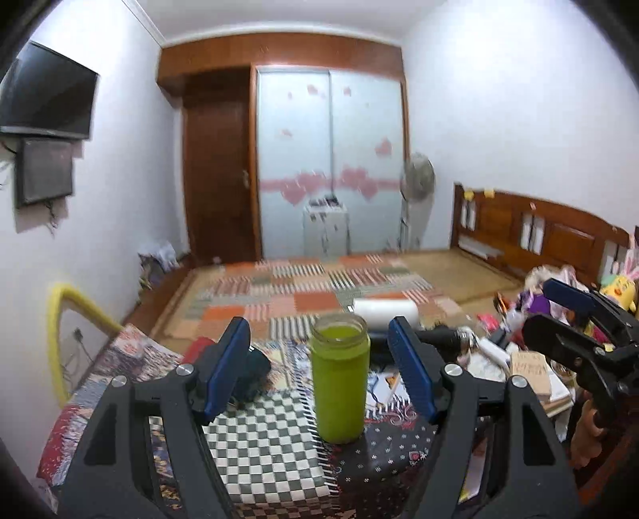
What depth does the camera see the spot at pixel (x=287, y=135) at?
204.4 cm
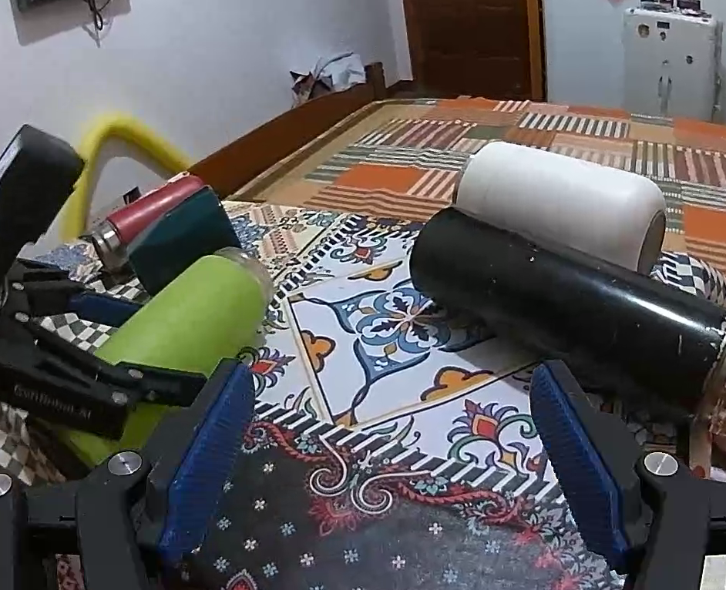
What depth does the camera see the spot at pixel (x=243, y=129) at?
181.0 cm
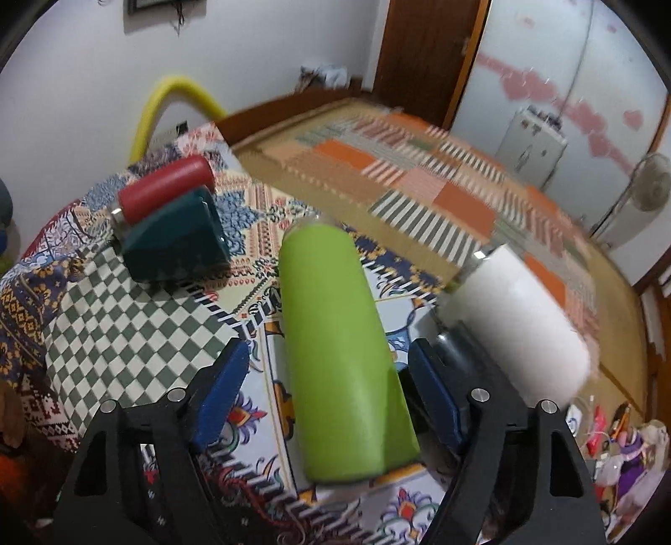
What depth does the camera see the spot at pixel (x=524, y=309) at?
13.4 cm
